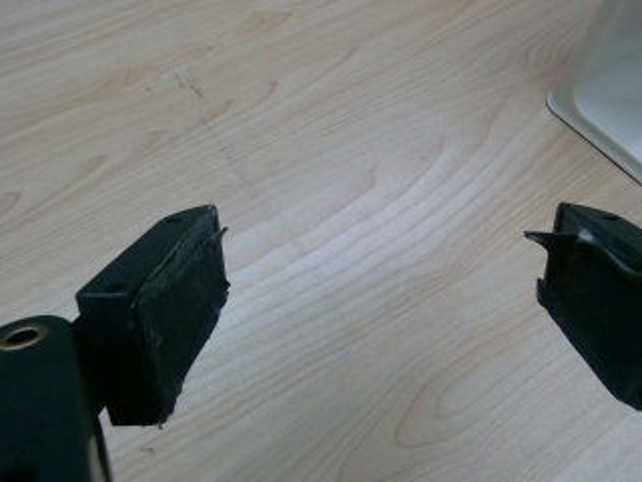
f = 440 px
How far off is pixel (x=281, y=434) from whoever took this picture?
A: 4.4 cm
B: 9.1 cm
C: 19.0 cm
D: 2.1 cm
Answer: C
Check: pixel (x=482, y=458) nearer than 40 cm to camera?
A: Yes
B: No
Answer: A
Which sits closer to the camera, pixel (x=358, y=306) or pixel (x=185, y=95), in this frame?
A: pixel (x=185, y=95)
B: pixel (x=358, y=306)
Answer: B
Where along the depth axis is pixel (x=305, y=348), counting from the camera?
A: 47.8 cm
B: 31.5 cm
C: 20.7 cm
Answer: C
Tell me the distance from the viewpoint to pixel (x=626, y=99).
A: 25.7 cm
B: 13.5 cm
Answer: A
